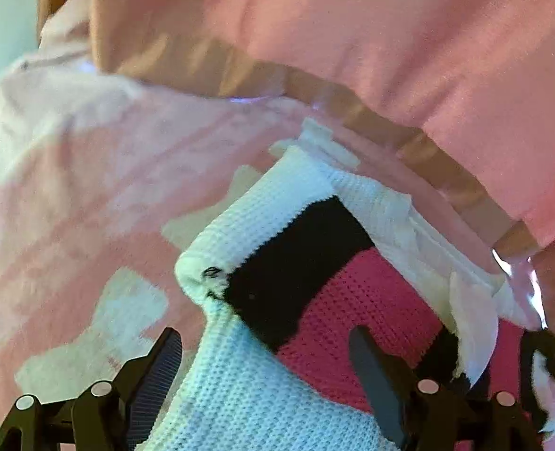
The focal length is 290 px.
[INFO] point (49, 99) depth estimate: 22.2 centimetres.
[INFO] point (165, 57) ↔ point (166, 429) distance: 34.1 centimetres.
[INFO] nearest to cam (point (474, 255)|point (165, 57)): Point (165, 57).
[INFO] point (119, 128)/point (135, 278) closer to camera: Point (135, 278).
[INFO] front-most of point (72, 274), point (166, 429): Point (166, 429).
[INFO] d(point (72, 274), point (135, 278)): 4.4 centimetres.
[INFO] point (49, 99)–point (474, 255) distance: 55.8 centimetres.
